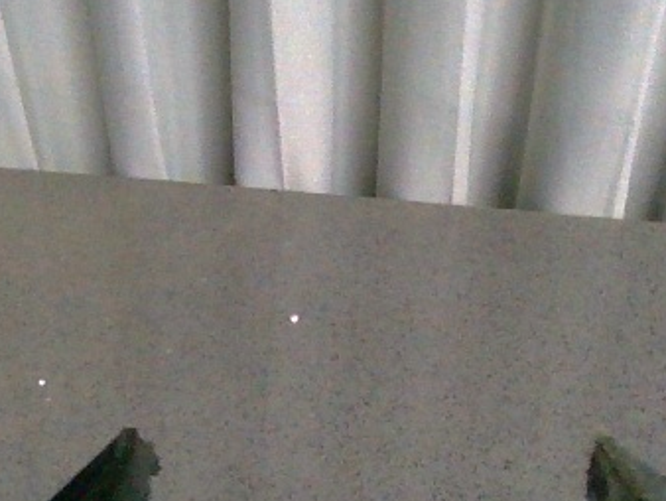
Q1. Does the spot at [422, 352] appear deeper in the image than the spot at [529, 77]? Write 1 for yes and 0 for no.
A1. 0

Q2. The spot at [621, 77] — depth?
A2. approximately 63.5cm

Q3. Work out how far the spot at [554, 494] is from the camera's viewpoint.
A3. approximately 41.4cm

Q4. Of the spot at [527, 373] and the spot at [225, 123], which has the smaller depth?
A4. the spot at [527, 373]

